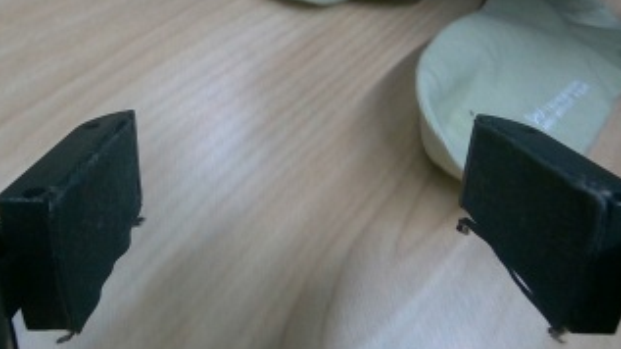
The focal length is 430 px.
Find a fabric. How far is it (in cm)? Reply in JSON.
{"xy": [535, 61], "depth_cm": 19.9}
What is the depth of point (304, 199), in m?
0.140
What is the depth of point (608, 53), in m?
0.214
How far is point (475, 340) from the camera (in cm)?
12.2
